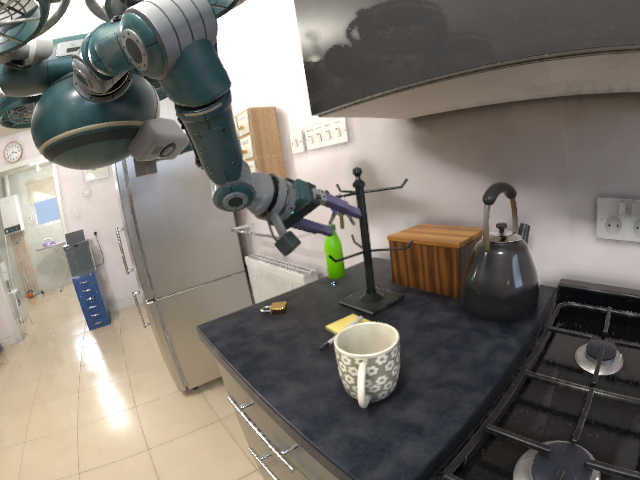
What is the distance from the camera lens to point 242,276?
6.401 ft

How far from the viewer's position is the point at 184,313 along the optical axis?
173.2 centimetres

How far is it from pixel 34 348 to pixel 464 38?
419.0 centimetres

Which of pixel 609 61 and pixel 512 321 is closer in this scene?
pixel 609 61

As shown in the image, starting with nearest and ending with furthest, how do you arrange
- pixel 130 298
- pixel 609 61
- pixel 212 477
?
pixel 609 61, pixel 212 477, pixel 130 298

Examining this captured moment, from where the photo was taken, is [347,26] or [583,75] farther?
[347,26]

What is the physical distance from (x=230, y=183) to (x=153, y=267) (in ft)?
4.867

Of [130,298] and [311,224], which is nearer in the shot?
[311,224]

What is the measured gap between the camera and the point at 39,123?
1.257ft

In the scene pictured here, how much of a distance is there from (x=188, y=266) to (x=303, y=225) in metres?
1.406

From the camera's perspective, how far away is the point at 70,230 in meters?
2.947

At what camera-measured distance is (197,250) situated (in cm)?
175.9

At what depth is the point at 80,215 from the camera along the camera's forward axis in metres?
3.012

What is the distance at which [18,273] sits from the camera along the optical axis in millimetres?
4263

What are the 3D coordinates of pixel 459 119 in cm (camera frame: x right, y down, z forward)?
(34.4, -29.7, 69.8)

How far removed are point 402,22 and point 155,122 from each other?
485 millimetres

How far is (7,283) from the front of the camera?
4.101m

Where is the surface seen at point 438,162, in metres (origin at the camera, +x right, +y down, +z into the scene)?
(0.311, -0.204, 0.783)

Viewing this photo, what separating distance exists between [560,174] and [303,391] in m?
0.657

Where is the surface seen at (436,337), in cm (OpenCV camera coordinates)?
(20.7, 17.4, 52.5)

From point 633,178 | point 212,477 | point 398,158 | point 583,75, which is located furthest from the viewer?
point 212,477

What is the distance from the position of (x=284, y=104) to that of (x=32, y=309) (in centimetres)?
547.1

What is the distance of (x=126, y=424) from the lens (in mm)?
1451
